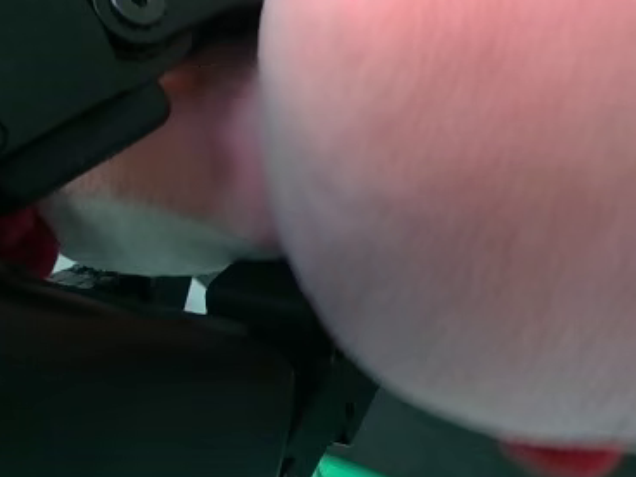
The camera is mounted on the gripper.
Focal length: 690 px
how far away is the doll at pixel (562, 111) from the point at (567, 57)
[inches] It's about 0.2 inches.
Can you tell how far the doll at pixel (562, 111) is from the camera (inches)? Looks like 2.8 inches.
What depth does the camera see the point at (71, 137) at (inches)? Maybe 2.9 inches.
Find the distance between the point at (566, 197) and the camera. [inches] Estimated at 2.9 inches.
Estimate the real-world distance between the point at (0, 201) and the point at (566, 197). [inches] Somewhere around 2.4 inches.
What distance is the point at (0, 201) from the camera at (inches)? About 2.8 inches.
